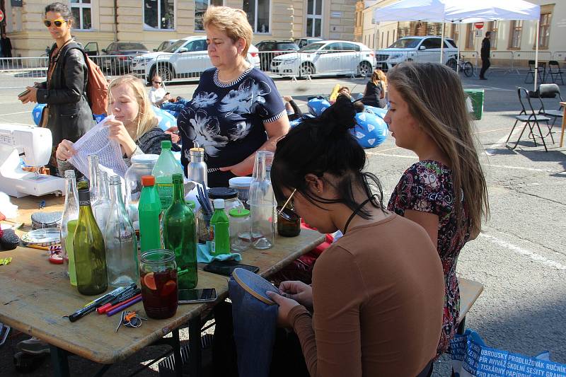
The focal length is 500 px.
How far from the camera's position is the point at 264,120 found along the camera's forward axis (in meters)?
3.00

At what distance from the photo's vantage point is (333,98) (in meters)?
8.58

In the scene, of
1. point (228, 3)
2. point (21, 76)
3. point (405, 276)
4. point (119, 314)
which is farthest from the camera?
point (228, 3)

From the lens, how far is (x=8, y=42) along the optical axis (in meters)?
24.6

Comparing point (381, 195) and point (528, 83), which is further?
point (528, 83)

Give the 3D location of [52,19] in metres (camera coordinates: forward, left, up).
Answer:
(4.27, 1.95, 1.43)

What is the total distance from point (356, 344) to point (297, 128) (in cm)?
63

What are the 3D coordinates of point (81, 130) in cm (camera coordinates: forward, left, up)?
(443, 177, 51)

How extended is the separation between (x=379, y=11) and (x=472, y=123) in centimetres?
1133

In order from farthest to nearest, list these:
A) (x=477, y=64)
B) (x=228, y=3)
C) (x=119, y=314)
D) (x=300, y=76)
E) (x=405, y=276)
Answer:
(x=477, y=64)
(x=228, y=3)
(x=300, y=76)
(x=119, y=314)
(x=405, y=276)

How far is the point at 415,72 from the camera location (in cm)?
196

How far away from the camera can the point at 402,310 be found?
135 centimetres

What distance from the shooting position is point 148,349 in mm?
3068

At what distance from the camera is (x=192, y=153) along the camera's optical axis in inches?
94.3

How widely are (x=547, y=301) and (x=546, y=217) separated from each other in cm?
194

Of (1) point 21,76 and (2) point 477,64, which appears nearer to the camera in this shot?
(1) point 21,76

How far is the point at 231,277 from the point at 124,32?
84.9 ft

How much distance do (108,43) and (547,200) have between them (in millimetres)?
23441

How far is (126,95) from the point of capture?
122 inches

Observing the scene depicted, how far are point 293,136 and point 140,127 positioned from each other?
1929 millimetres

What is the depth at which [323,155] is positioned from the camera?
4.66 feet

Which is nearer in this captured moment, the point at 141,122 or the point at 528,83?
the point at 141,122

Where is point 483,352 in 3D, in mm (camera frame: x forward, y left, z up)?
(2021, -805, -659)
